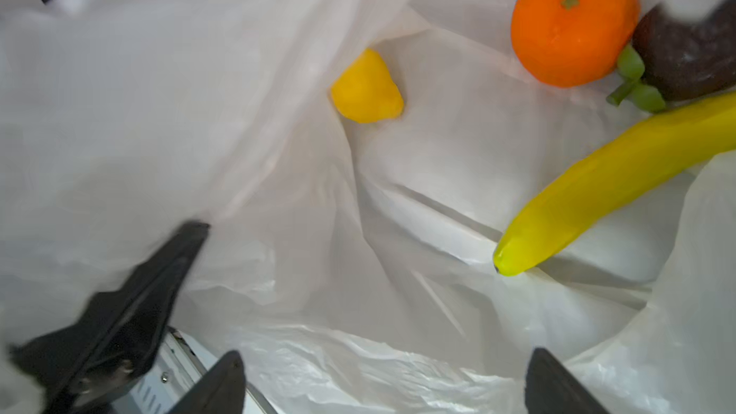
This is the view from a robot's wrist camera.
If this image were projected onto a thin screen and watched from in front of the screen, would the orange fruit at (579, 6) appear to the right or left of the dark purple-brown fruit at (702, 57)?
Answer: left
To make the yellow fruit at (368, 99) bump the dark purple-brown fruit at (702, 57) by a sideways shove, should the shove go leftward or rightward, as the camera sees it?
Answer: rightward
From the camera's view, does putting your hand on the right side of the orange fruit at (579, 6) and pushing move the orange fruit at (579, 6) toward the yellow fruit at (368, 99)?
Answer: yes
